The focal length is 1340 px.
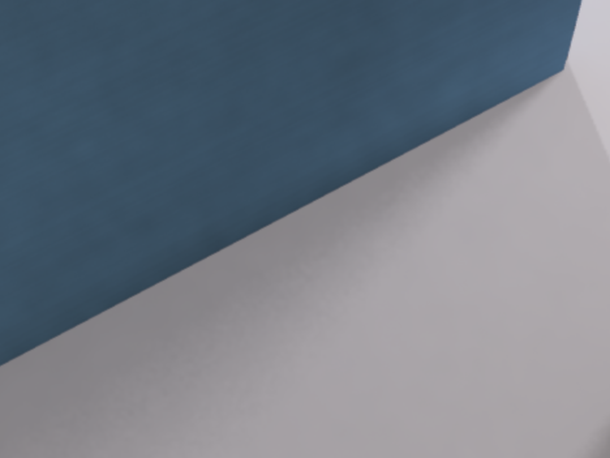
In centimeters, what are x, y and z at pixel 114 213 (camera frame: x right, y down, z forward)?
(-6.1, -0.5, 42.6)

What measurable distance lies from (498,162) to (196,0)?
17.0cm

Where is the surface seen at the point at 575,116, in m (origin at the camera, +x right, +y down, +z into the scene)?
(0.104, -0.043, 0.515)

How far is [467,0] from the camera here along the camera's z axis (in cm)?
45.2

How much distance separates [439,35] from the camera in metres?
0.46

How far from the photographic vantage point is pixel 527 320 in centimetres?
46.4

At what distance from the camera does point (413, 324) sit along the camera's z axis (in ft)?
1.52

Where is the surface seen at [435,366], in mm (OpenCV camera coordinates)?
(44, 46, 454)

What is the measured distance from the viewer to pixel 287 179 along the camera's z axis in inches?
18.51

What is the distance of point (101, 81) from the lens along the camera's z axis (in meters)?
0.38

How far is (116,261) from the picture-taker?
1.466 feet

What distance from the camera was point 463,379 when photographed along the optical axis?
0.45 metres

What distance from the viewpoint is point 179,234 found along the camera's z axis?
45.6 cm
